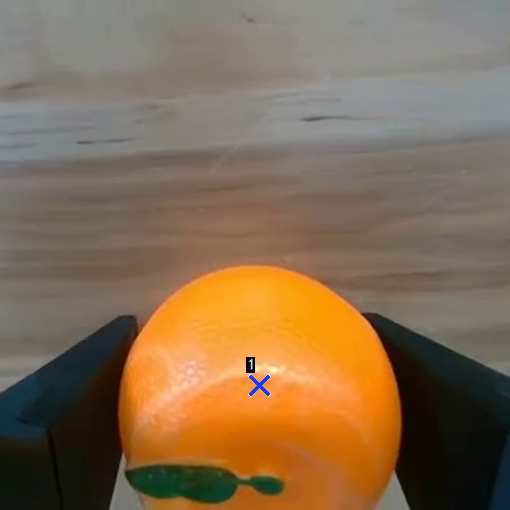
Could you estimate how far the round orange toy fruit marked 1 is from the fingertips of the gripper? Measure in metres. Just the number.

0.038

